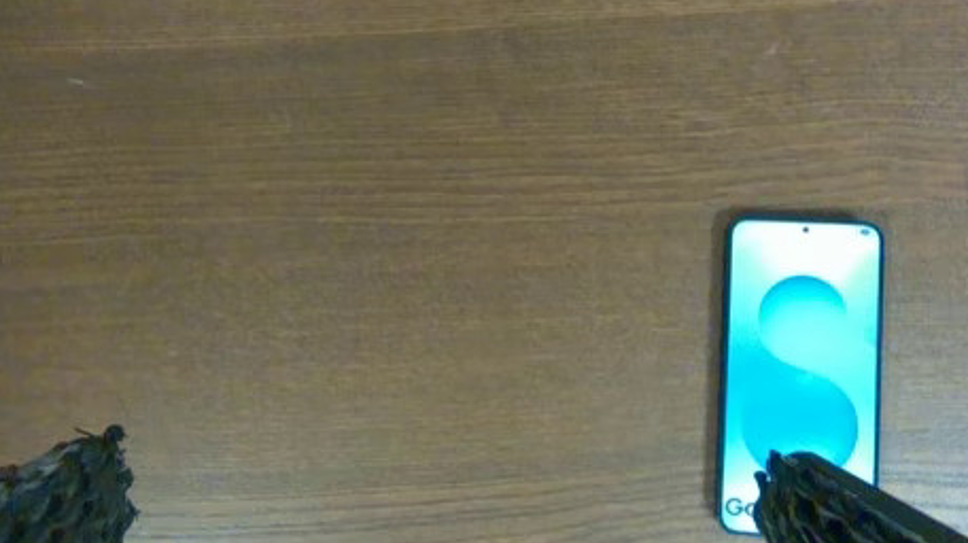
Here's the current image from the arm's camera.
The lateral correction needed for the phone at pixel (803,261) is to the right.
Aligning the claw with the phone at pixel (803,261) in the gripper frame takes 6.8 inches to the right and 3.5 inches down.
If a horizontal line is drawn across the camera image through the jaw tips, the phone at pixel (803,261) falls above it.
